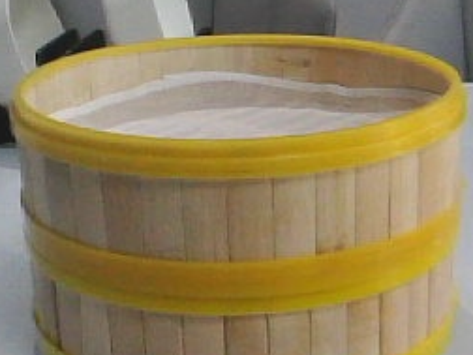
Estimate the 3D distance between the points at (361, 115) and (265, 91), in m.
0.07
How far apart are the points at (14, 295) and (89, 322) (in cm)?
14.1
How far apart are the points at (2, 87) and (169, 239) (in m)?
0.43
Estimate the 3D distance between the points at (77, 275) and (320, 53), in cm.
22.4
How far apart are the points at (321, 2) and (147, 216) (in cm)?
112.0
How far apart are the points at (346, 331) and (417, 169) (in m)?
0.08
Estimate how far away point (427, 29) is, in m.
1.04
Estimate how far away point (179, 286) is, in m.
0.38
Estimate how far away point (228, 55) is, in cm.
55.3
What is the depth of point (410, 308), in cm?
41.8
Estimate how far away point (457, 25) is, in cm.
107.4
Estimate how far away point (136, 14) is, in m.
0.72
